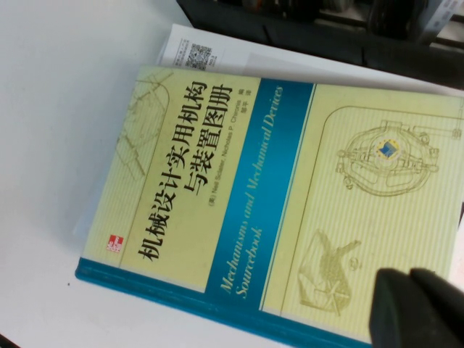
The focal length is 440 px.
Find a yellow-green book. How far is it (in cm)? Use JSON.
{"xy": [239, 196], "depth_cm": 33.6}
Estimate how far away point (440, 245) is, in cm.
28.9
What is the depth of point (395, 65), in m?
0.335
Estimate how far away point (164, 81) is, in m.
0.380
